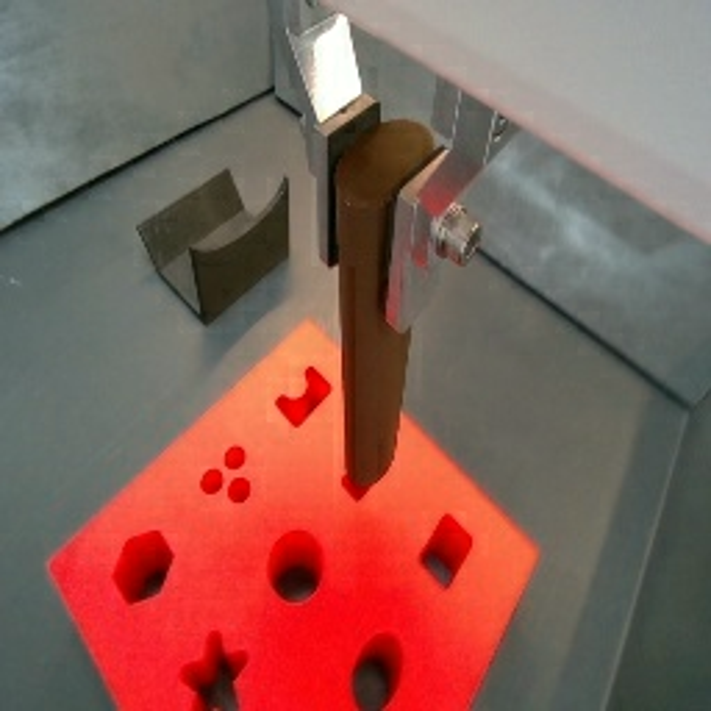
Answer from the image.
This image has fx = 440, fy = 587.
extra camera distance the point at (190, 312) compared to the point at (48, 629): 14.9 cm
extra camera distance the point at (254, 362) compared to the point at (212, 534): 13.4 cm
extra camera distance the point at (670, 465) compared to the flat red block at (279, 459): 8.8 cm
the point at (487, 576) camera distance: 29.0 cm
